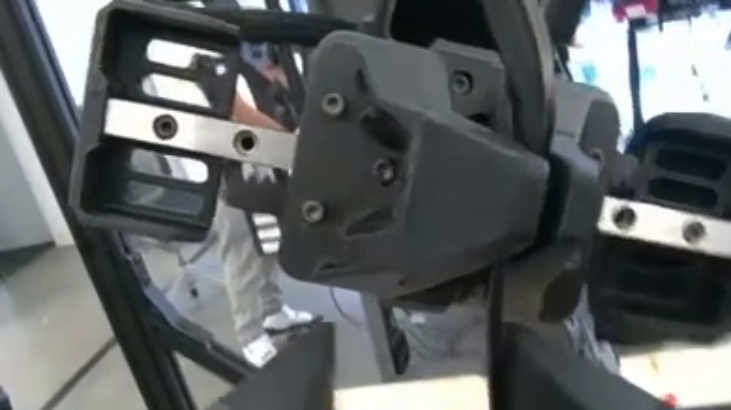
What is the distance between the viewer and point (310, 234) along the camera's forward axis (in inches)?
5.40

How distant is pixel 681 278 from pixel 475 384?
0.590 metres

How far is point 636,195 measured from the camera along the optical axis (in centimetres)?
16.7

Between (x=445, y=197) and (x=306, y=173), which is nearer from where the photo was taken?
(x=445, y=197)

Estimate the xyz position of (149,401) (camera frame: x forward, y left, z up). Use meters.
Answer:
(0.577, 0.209, -0.190)

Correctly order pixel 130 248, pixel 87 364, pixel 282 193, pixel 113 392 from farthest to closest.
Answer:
pixel 87 364
pixel 113 392
pixel 130 248
pixel 282 193

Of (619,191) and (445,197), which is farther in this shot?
(619,191)

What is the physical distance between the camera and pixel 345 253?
133 mm

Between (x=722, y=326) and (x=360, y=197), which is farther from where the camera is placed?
(x=722, y=326)

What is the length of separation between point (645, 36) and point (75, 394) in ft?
11.407

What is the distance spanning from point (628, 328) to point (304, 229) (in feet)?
0.314

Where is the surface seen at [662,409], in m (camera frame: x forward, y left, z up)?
(0.072, -0.036, -0.025)

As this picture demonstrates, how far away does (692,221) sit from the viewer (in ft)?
0.525

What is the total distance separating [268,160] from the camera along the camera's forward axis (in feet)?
0.502

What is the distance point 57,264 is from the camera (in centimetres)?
450.6

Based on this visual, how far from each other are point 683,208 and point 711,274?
0.88 inches

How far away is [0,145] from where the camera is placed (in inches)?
169.75

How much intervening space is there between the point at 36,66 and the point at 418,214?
18.74 inches

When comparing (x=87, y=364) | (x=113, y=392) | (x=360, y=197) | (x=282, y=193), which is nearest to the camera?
(x=360, y=197)

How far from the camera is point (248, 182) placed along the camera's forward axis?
15.9cm

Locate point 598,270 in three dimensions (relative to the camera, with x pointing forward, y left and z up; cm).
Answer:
(17.1, -6.6, -1.9)

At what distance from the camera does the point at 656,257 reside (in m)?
0.171

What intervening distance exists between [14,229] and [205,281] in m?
2.196
